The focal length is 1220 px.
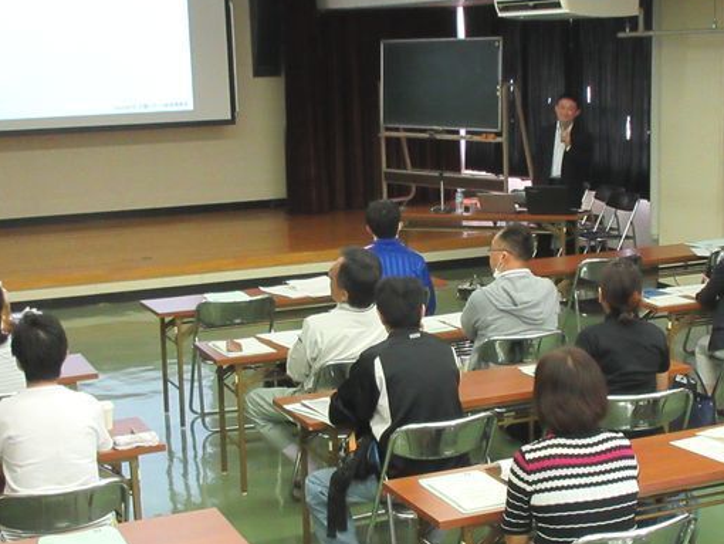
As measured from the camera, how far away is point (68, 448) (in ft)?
12.4

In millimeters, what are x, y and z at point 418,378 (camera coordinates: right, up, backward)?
(195, -370, -4224)

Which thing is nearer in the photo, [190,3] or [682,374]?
[682,374]

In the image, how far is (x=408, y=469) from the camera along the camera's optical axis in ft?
14.1

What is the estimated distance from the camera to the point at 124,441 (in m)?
4.32

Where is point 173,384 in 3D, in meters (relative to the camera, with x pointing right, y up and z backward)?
(-1.12, -0.67, -7.33)

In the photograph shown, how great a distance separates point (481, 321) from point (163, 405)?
2.17 metres

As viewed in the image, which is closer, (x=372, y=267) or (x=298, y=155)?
(x=372, y=267)

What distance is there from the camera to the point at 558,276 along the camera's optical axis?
25.4ft

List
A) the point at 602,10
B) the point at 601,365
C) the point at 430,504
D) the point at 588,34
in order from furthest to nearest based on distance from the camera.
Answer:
the point at 588,34 → the point at 602,10 → the point at 601,365 → the point at 430,504

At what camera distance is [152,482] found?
5.85 metres

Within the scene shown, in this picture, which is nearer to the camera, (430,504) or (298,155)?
(430,504)

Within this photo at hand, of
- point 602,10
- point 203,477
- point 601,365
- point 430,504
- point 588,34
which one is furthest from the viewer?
point 588,34

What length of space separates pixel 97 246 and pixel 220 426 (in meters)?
5.33

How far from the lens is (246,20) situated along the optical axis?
12517 millimetres

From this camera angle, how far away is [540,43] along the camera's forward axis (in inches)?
465

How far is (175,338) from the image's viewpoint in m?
6.57

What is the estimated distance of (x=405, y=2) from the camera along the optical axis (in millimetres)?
11012

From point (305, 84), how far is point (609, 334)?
26.6 ft

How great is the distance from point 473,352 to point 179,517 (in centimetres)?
238

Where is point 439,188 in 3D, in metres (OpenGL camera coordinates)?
(0.75, 0.80, -11.76)

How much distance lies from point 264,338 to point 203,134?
6928 millimetres

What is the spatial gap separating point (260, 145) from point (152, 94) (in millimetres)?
1384
